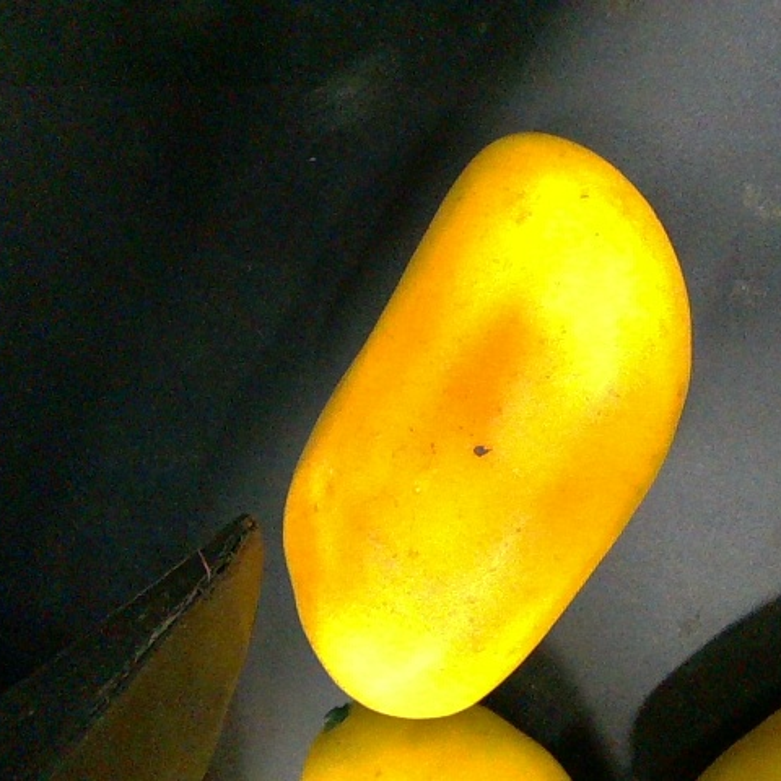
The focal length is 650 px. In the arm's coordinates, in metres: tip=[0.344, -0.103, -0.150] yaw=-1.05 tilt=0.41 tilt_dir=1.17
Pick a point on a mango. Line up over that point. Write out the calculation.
Mango: pixel (490, 405)
Going straight down, the gripper lands at: (533, 524)
Offset right in the image ≈ -0.007 m
Offset up in the image ≈ 0.019 m
Image right, in the arm's axes = (cos(yaw), sin(yaw)) = (cos(-1.05), sin(-1.05)) = (0.498, -0.867)
Image up, in the arm's axes = (-sin(yaw), cos(yaw)) = (0.867, 0.498)
Move = offset right × image right + offset up × image up = -0.007 × (0.498, -0.867) + 0.019 × (0.867, 0.498) = (0.013, 0.016) m
Target = tip + move = (0.344, -0.103) + (0.013, 0.016) = (0.357, -0.087) m
Distance to move = √(0.013² + 0.016²) = 0.021 m
Lined up already (within 0.02 m)? 0.021 ≥ 0.02, so no
